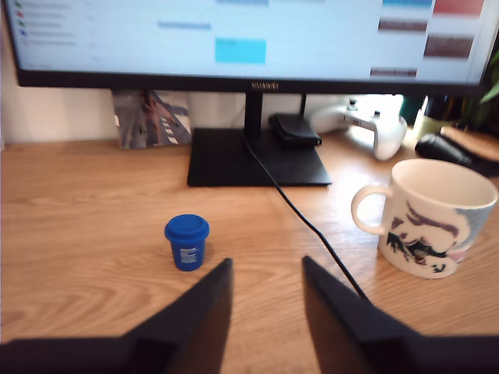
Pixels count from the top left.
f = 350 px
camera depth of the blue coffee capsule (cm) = 27.2
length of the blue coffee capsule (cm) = 4.7
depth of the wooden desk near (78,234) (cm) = 33.2
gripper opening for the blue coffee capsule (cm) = 2.8
